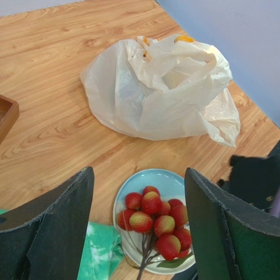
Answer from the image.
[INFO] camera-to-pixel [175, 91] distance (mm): 357
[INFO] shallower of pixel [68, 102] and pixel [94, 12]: pixel [68, 102]
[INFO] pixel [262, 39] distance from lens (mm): 761
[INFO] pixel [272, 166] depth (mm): 249
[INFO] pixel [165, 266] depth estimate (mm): 465
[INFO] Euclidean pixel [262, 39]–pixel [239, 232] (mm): 840
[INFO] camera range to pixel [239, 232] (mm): 69
